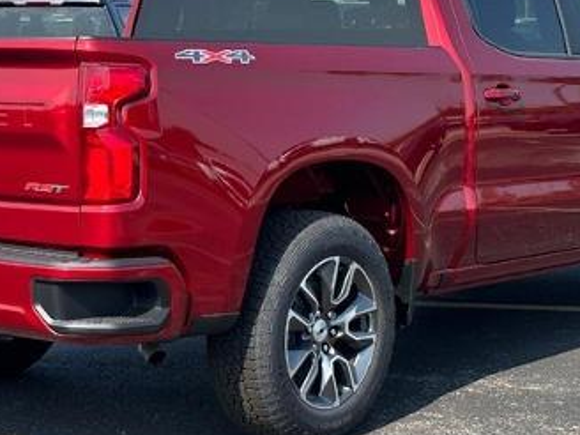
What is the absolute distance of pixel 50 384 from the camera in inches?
236

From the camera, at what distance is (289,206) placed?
513cm

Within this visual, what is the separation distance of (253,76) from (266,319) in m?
0.85

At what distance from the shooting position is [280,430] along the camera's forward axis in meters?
4.80

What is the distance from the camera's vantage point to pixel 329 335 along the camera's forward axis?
16.5 ft

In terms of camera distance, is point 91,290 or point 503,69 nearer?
point 91,290

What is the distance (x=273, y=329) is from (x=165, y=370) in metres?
1.63

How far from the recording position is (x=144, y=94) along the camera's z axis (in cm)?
424

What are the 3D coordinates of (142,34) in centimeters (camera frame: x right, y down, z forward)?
(-71, -88, 639)

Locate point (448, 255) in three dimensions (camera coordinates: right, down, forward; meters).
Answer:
(0.65, 0.16, 5.53)

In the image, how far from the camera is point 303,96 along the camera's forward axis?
187 inches

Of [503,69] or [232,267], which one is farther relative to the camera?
[503,69]

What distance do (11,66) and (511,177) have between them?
2339 millimetres

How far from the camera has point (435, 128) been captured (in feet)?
17.4

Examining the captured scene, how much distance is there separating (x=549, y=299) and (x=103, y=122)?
421 centimetres

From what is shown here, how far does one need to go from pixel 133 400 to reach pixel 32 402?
1.41ft

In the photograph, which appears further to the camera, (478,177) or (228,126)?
(478,177)

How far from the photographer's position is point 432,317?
734 cm

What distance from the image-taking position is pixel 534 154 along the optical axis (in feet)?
19.2

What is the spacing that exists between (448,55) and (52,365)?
2.42 meters

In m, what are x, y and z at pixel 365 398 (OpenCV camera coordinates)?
(0.29, 0.69, 5.13)
